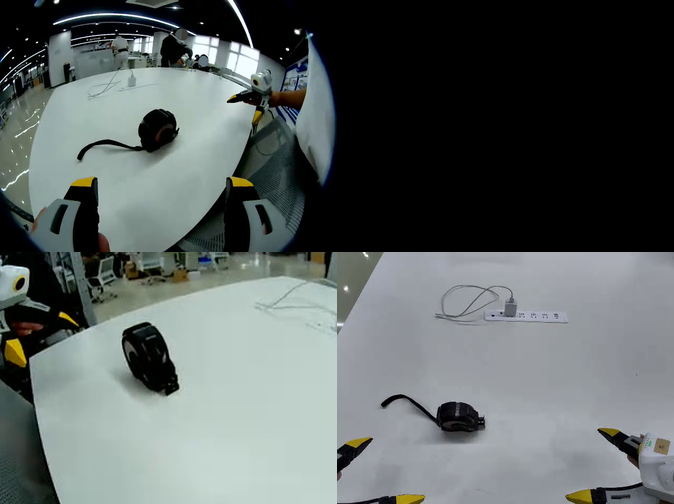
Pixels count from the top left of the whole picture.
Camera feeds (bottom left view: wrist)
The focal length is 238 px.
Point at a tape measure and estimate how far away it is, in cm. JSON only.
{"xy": [151, 354], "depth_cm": 30.6}
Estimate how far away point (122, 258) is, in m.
4.404
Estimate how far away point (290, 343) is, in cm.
41.3
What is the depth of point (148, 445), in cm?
25.5
